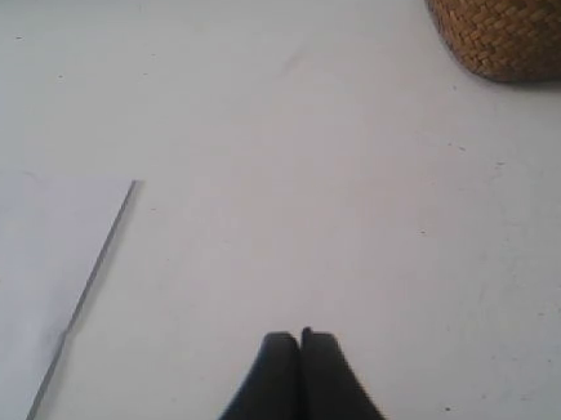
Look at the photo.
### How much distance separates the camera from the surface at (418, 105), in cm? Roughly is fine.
39cm

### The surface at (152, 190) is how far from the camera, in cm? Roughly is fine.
34cm

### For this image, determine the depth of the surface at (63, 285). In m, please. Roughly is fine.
0.29m

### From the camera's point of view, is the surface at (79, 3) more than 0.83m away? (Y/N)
N

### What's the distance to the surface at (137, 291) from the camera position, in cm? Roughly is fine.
29cm

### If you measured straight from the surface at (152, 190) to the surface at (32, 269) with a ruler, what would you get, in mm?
72mm

